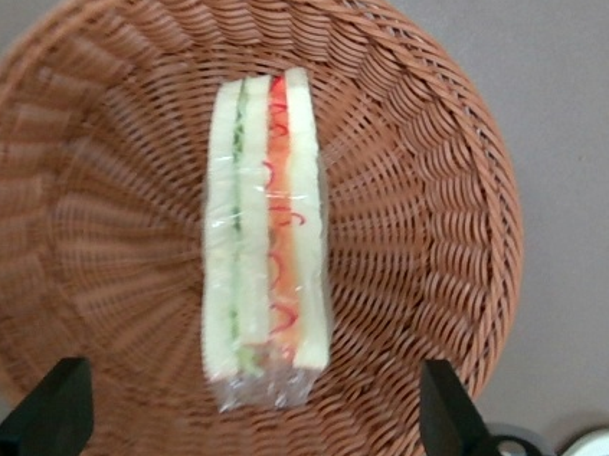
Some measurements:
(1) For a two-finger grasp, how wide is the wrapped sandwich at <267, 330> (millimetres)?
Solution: 50
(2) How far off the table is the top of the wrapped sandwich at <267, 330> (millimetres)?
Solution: 129
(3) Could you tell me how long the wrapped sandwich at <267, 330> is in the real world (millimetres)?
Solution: 150
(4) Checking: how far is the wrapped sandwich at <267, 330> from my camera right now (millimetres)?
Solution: 213
